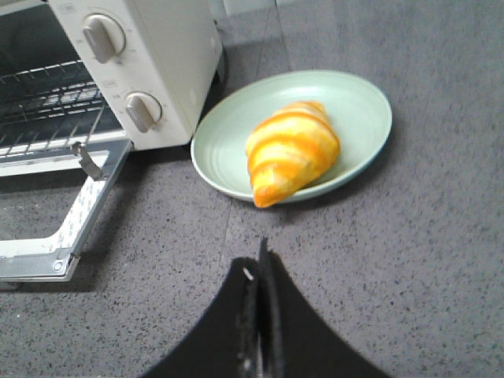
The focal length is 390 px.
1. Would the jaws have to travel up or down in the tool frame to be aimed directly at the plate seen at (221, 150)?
down
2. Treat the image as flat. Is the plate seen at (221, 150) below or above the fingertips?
above
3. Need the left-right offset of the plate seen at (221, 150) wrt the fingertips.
left: 3.5 centimetres
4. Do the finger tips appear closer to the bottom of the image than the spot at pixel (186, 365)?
no
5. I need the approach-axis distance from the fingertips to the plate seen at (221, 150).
around 29.8 centimetres
